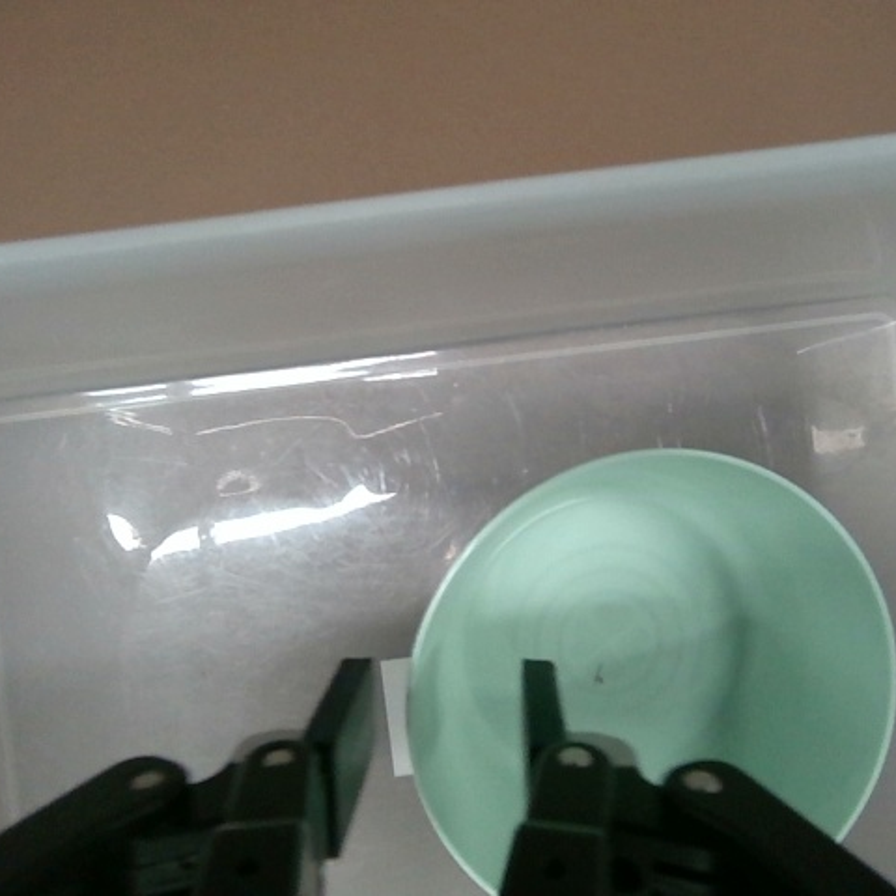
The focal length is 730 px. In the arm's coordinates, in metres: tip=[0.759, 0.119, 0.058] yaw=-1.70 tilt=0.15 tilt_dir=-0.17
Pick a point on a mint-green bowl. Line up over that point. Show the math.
Mint-green bowl: pixel (689, 637)
Going straight down, the gripper lands at: (452, 688)
Error right in the picture ≈ 0.071 m
Error up in the picture ≈ 0.009 m
Picture right, in the arm's axes = (cos(yaw), sin(yaw)) = (cos(-1.70), sin(-1.70)) = (-0.129, -0.992)
Picture up, in the arm's axes = (-sin(yaw), cos(yaw)) = (0.992, -0.129)
Move = error right × picture right + error up × picture up = 0.071 × (-0.129, -0.992) + 0.009 × (0.992, -0.129) = (0.000, -0.072) m
Target = tip + move = (0.759, 0.119) + (0.000, -0.072) = (0.759, 0.047) m
Length of the move = √(0.000² + (-0.072)²) = 0.072 m
Lined up already (within 0.02 m)? 0.072 ≥ 0.02, so no
